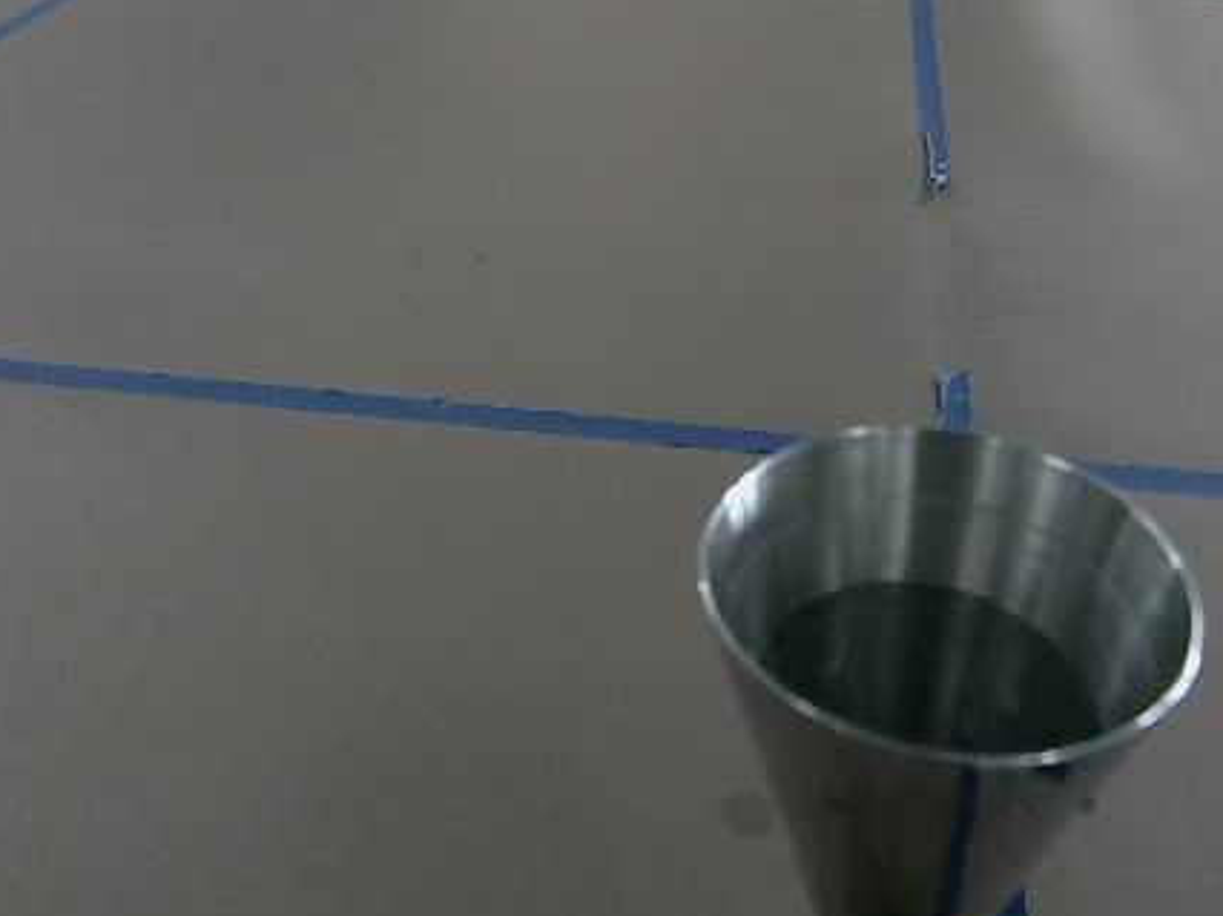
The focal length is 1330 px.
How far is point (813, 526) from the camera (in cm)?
14.7
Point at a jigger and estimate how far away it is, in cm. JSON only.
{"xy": [957, 630], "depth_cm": 14.7}
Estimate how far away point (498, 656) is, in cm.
27.7
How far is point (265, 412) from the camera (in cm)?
34.9
